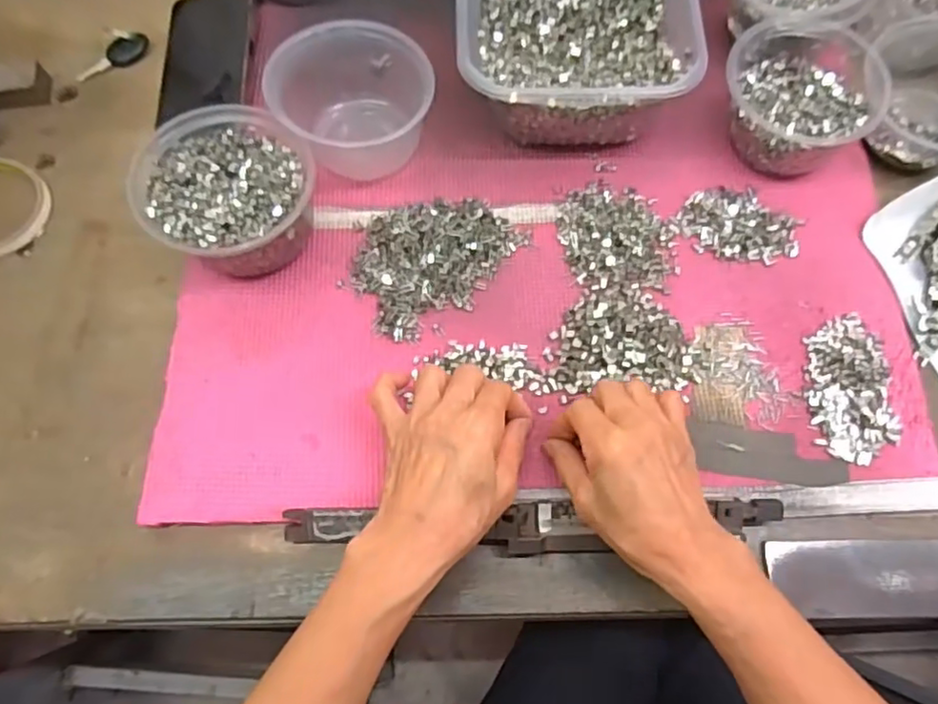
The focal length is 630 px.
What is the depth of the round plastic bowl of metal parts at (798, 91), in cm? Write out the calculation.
Edges: (728, 91), (890, 91)
Physical size ≈ 12.5 cm
Apparent size = 890 - 728 = 162 px
Distance = focal length * physical size / apparent size = 630 * 12.5 / 162 = 48.6 cm
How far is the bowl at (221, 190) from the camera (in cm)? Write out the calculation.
Edges: (128, 188), (314, 188)
Physical size ≈ 13.2 cm
Apparent size = 314 - 128 = 186 px
Distance = focal length * physical size / apparent size = 630 * 13.2 / 186 = 44.7 cm
